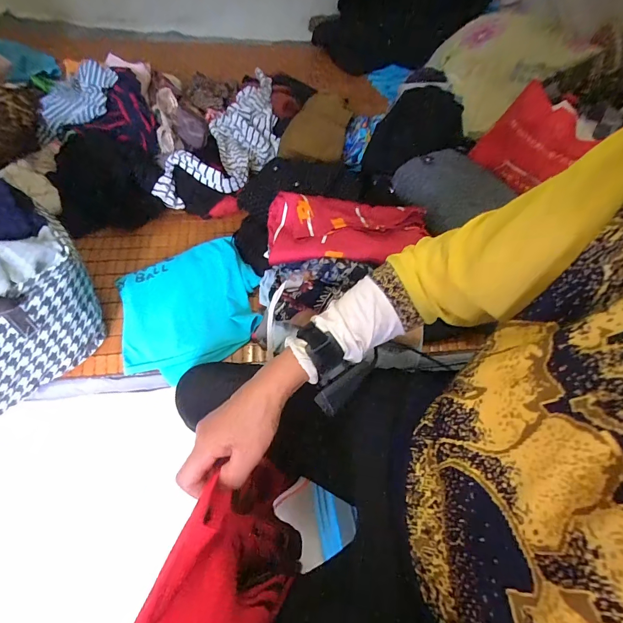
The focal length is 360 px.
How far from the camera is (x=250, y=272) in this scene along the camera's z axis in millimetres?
690

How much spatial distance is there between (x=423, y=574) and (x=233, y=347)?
16.84 inches

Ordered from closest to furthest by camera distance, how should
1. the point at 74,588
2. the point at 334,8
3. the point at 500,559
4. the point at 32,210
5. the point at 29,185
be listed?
1. the point at 500,559
2. the point at 32,210
3. the point at 29,185
4. the point at 74,588
5. the point at 334,8

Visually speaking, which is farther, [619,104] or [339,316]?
[619,104]

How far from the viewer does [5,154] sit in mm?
774

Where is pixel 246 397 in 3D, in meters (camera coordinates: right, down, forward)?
(-0.067, 0.088, 0.371)

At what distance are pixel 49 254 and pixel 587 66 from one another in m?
1.436

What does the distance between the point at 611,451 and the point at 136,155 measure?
929 mm

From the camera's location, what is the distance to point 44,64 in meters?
1.097

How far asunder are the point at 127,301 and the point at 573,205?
26.04 inches

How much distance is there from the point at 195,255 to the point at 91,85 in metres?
0.527

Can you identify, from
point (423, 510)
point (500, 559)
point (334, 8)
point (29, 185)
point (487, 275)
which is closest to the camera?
point (500, 559)

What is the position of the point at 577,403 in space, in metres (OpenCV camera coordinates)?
(0.157, 0.054, 0.213)

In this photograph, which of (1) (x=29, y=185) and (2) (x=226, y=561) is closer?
(2) (x=226, y=561)

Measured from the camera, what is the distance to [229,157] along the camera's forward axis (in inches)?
33.51

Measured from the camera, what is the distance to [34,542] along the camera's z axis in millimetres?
870

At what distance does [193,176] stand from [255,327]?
0.379 meters

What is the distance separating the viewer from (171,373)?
0.627 metres

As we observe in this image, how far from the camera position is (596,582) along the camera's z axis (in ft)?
0.605

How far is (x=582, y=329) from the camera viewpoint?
0.223 m

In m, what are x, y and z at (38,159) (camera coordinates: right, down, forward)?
(-0.606, -0.338, 0.803)

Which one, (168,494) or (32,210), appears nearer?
(32,210)

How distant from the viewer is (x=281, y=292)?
22.99 inches
